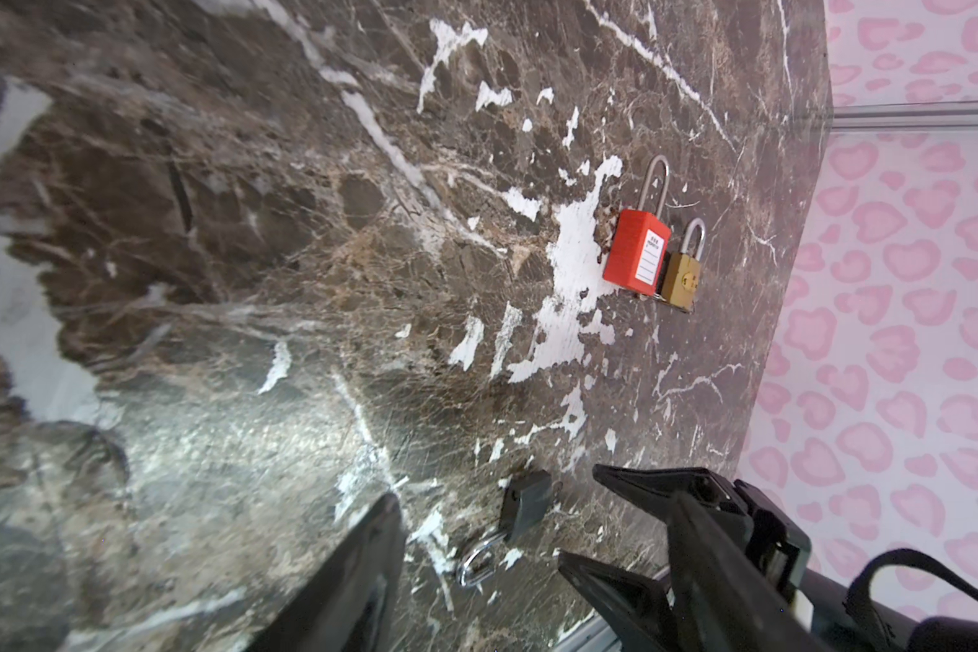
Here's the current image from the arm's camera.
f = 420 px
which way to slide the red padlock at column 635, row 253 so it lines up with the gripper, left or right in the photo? Left.
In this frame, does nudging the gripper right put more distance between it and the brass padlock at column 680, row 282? No.
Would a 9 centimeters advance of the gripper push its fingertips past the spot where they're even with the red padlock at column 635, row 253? No.
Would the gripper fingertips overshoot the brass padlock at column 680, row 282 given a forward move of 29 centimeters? Yes.
